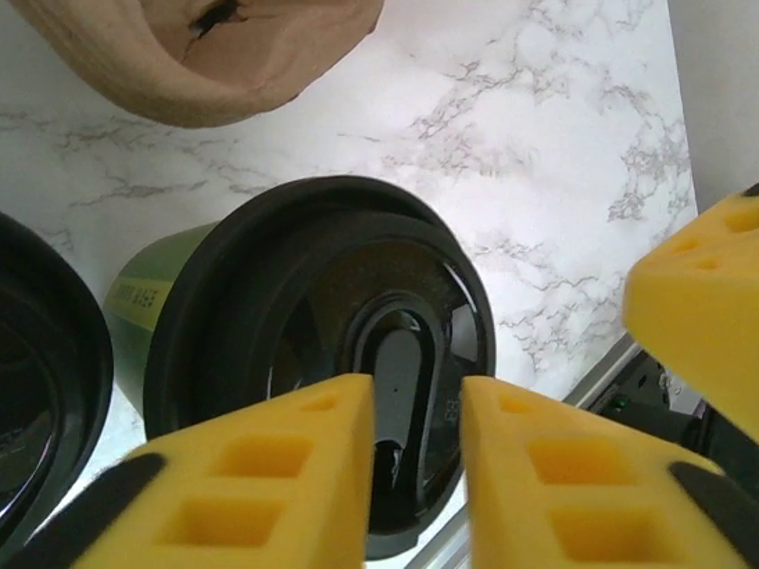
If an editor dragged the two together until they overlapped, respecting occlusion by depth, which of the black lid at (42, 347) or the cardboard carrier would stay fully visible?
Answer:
The black lid
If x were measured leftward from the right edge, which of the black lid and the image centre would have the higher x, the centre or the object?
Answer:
The object
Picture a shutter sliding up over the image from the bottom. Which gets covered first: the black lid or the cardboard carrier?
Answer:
The black lid
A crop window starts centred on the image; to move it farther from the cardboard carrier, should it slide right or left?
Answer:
Right
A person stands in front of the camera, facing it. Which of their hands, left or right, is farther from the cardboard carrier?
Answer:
Left
